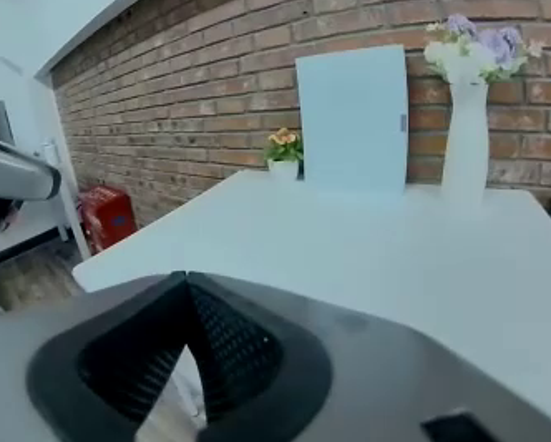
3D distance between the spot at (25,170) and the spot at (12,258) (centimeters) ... 244.8
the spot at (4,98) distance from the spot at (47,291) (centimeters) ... 155.6
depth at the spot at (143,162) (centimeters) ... 109.3
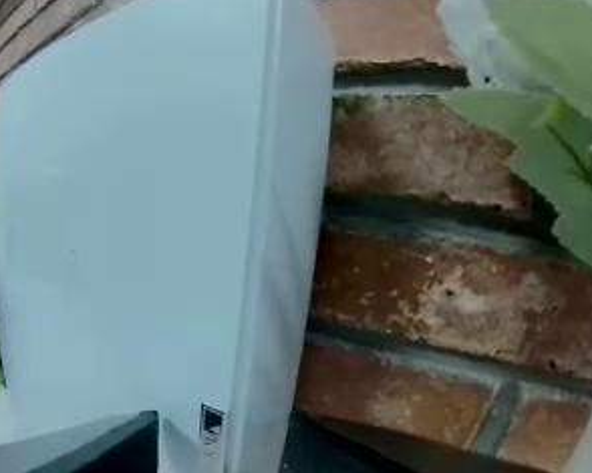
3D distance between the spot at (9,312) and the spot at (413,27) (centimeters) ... 26.8
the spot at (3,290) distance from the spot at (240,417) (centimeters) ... 16.7
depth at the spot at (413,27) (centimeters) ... 13.2
